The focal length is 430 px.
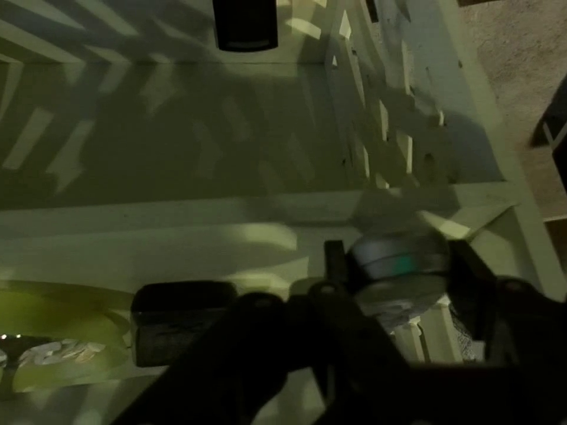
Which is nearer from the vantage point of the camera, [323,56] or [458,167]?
[458,167]

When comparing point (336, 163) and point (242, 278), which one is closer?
point (242, 278)

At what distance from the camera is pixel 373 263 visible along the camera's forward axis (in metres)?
0.14

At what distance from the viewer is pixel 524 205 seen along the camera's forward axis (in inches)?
7.18

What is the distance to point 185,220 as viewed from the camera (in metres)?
0.17

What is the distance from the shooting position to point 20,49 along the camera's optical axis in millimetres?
467

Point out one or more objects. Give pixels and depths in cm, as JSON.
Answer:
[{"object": "yellow-green bowl", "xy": [56, 307], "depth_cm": 20.8}, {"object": "lattice side panel", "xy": [411, 106], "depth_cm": 28.4}, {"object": "grey remote", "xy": [393, 251], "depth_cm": 14.4}]

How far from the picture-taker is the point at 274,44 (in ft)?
1.54

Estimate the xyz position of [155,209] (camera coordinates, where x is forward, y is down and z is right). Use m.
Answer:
(0.168, -0.001, -0.048)

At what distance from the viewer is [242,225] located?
16.8 cm

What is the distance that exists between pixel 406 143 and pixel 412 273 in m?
0.18

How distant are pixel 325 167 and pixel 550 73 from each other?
112.1cm

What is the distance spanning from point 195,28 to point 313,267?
35.2 centimetres

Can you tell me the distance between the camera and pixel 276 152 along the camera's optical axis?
0.47 m

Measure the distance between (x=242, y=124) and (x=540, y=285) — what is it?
0.37m

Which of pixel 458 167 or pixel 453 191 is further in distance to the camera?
pixel 458 167

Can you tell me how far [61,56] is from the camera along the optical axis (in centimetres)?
48.1

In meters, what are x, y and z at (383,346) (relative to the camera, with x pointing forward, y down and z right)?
(0.091, 0.029, 0.021)
